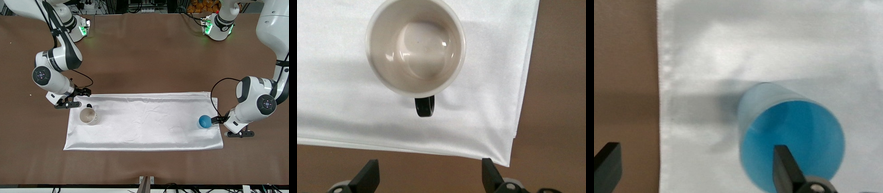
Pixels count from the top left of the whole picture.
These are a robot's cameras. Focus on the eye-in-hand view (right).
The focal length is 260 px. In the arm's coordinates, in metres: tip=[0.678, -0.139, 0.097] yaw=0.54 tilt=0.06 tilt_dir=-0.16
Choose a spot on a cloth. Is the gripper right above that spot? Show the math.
Cloth: at (798, 29)
Spot straight below the gripper: (699, 108)
Gap right in the picture ≈ 0.099 m
Gap up in the picture ≈ 0.077 m
Picture right, in the arm's axes = (cos(yaw), sin(yaw)) = (cos(0.54), sin(0.54)) = (0.858, 0.514)
Picture up, in the arm's axes = (-sin(yaw), cos(yaw)) = (-0.514, 0.858)
Move = gap right * picture right + gap up * picture up = 0.099 * (0.858, 0.514) + 0.077 * (-0.514, 0.858) = (0.045, 0.117) m
Target = tip + move = (0.678, -0.139) + (0.045, 0.117) = (0.723, -0.022) m
Distance to move = sqrt(0.045^2 + 0.117^2) = 0.125 m
Lined up (within 0.02 m)? 0.125 >= 0.02, so no
